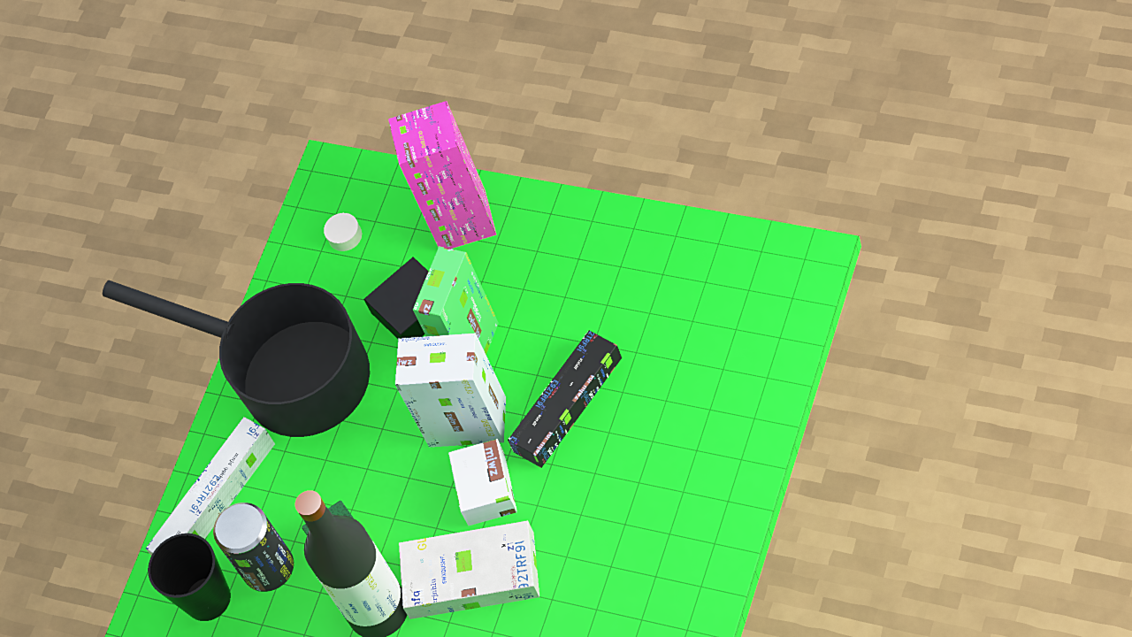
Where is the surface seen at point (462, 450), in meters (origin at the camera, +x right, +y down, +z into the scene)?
(-0.124, 0.160, 3.393)

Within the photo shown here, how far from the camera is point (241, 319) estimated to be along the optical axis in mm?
3507

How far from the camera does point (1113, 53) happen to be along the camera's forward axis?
4609mm

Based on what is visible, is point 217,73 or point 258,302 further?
point 217,73

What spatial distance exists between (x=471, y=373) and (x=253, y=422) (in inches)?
13.05

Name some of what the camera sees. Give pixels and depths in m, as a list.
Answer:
- box [399,300]: 3.520 m

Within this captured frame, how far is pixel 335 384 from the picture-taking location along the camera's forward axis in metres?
3.43

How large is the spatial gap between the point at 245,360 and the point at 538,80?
4.580ft

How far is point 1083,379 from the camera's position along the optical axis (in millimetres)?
4334

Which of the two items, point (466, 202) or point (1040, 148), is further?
point (1040, 148)

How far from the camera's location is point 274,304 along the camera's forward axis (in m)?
3.53

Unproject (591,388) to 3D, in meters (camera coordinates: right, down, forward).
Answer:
(0.031, 0.086, 3.424)

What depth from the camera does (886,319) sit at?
4454 mm

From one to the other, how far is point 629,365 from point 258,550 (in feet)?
1.67

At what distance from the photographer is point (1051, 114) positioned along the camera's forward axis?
180.18 inches

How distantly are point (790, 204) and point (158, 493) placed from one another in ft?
3.71

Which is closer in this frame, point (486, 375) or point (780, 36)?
point (486, 375)

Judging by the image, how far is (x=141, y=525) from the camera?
454.6 centimetres
